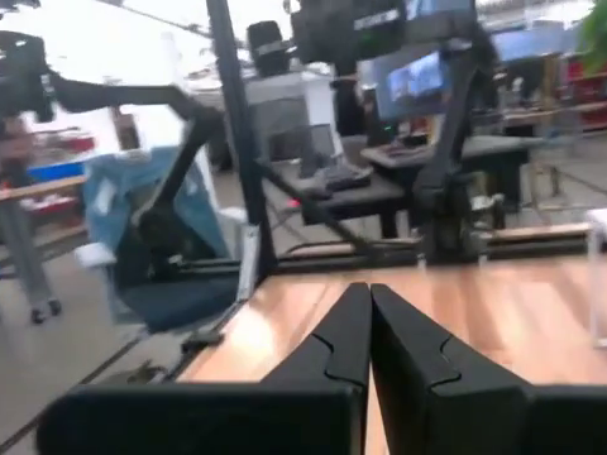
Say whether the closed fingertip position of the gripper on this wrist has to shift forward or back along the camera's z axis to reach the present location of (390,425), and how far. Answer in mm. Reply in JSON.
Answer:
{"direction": "back", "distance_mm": 29}

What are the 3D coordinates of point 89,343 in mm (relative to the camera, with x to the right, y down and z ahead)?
(-1335, 725, 2652)

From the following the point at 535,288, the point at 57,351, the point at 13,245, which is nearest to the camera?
the point at 535,288

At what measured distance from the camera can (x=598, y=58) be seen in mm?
537

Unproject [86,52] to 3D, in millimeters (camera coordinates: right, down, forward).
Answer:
(-1935, -1570, 3813)

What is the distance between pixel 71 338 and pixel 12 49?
2499mm

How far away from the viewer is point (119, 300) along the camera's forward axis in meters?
1.755

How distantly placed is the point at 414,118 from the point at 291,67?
902 millimetres

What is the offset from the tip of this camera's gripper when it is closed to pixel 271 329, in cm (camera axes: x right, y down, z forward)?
(-6.5, 13.3, 51.0)

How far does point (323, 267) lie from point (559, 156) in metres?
4.932

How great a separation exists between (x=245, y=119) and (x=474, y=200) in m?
0.441

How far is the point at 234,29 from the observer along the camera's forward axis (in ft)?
2.411

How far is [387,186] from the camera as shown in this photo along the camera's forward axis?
1242 millimetres

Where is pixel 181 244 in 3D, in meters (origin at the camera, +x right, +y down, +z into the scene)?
(-0.270, 0.038, 0.938)

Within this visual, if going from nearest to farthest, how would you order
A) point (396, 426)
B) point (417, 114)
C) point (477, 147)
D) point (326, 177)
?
point (396, 426) → point (477, 147) → point (417, 114) → point (326, 177)

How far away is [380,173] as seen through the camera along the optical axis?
1380 mm

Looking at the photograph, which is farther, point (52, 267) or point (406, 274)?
point (52, 267)

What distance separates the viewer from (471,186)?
70.7 centimetres

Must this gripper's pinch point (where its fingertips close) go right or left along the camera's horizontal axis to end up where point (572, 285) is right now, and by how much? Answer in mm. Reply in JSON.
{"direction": "right", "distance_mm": 382}

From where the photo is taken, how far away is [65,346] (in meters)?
2.649

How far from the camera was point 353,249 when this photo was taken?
846 millimetres

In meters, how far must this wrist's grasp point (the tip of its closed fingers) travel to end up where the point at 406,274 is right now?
0.650

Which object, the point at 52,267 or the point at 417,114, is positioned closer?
the point at 417,114

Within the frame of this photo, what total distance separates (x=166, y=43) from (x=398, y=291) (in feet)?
13.414

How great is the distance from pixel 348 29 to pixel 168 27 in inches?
161.74

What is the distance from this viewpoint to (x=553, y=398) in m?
0.033

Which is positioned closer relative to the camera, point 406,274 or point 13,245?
point 406,274
